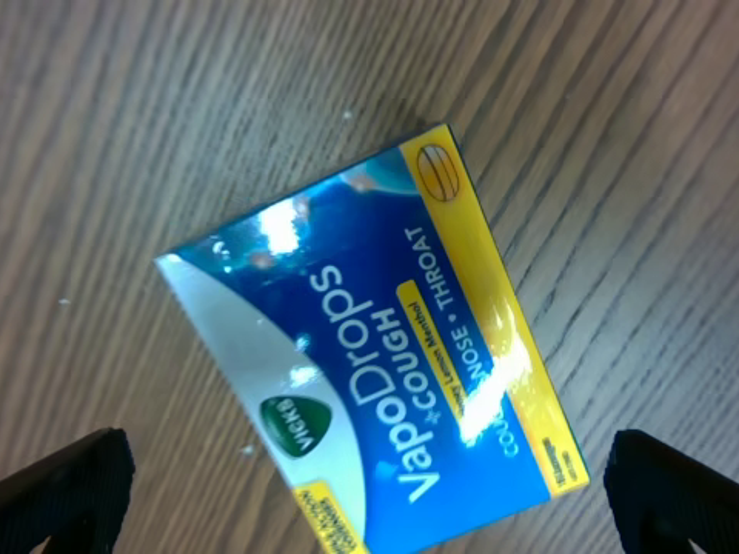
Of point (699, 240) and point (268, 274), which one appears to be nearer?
point (268, 274)

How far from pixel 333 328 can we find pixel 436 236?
36 millimetres

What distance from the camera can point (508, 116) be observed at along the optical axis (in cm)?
14.3

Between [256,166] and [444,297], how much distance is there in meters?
0.067

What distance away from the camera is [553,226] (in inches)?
5.98

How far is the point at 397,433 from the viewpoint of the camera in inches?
5.50

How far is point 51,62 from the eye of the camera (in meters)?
0.138

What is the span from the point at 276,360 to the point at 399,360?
0.033 m

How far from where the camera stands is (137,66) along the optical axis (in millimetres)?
139

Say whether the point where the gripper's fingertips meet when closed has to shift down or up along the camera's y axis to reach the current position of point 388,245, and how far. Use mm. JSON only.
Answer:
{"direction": "up", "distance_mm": 42}

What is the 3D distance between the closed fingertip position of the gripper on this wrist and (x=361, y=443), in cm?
4.7

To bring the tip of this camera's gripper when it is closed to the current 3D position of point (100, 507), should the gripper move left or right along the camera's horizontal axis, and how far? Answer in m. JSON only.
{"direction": "left", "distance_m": 0.045}

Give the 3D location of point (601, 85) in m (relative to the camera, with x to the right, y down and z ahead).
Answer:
(0.066, -0.054, 0.141)

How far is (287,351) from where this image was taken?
0.133 metres

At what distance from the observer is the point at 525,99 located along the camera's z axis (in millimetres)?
142

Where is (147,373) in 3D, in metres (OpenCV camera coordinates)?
(-0.074, 0.032, 0.164)

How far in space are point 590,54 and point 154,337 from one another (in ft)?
0.512

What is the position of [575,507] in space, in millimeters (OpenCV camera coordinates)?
(74, 82, 179)

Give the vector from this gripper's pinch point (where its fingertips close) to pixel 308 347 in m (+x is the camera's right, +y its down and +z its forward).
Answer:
(-0.015, -0.016, 0.038)

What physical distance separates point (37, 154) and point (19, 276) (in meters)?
0.039

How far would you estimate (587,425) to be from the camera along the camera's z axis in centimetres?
17.0

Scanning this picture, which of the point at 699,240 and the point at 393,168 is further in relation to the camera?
the point at 699,240

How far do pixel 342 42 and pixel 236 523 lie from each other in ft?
0.543

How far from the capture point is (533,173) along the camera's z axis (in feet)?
0.484
